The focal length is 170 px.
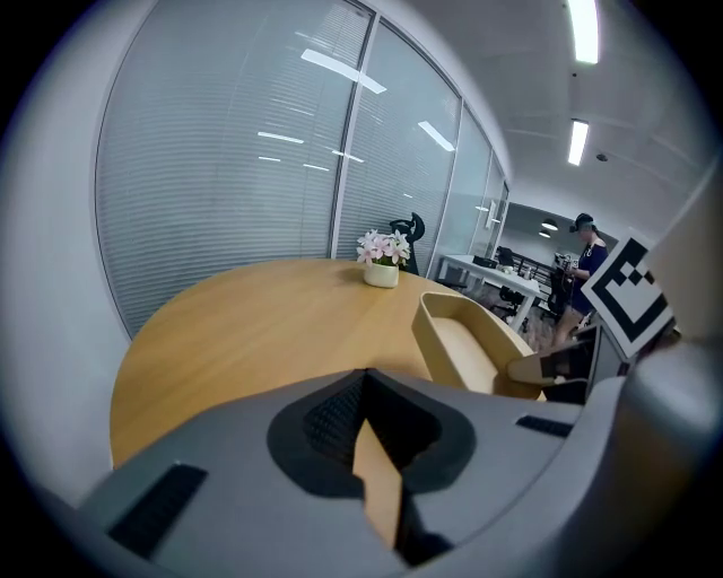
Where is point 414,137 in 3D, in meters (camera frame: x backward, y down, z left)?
(-0.861, -0.994, -0.327)

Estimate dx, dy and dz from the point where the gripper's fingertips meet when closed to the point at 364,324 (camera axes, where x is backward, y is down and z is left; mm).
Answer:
(-258, 22, 6)

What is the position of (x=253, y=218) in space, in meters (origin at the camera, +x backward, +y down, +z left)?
(-0.598, -0.294, 0.449)

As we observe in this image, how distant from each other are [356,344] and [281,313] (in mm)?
182

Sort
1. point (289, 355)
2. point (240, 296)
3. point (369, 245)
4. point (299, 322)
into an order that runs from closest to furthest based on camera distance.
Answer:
1. point (289, 355)
2. point (299, 322)
3. point (240, 296)
4. point (369, 245)

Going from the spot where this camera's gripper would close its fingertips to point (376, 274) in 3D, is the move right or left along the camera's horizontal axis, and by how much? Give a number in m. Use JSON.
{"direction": "right", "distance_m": 0.037}

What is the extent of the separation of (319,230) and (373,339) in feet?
2.183

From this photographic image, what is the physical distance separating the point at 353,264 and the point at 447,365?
2.283 ft

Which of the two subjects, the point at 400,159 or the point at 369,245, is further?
the point at 400,159

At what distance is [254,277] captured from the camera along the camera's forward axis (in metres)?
0.504

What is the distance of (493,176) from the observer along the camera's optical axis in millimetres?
1884

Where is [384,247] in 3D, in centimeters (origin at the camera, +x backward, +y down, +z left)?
(-52.4, -13.3, -6.7)

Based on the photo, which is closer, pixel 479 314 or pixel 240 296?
pixel 479 314

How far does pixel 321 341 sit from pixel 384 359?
11.7 cm

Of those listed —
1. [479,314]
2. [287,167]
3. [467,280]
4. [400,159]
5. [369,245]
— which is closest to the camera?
[479,314]

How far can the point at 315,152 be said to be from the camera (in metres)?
0.622

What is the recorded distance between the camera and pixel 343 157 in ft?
2.274

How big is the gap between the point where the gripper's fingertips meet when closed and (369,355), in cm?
18.5

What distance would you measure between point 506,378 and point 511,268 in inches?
74.84

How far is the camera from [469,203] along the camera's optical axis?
166.4 cm

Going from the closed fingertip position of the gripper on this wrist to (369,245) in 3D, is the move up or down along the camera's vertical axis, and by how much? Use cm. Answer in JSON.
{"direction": "up", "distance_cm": 19.4}

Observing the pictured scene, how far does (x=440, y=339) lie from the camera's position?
15.6 cm

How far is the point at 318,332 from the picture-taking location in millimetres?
319

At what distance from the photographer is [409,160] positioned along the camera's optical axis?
92.8 centimetres

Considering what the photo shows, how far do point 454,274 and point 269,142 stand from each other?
2339mm

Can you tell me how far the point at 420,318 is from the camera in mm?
196

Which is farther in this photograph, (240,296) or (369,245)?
(369,245)
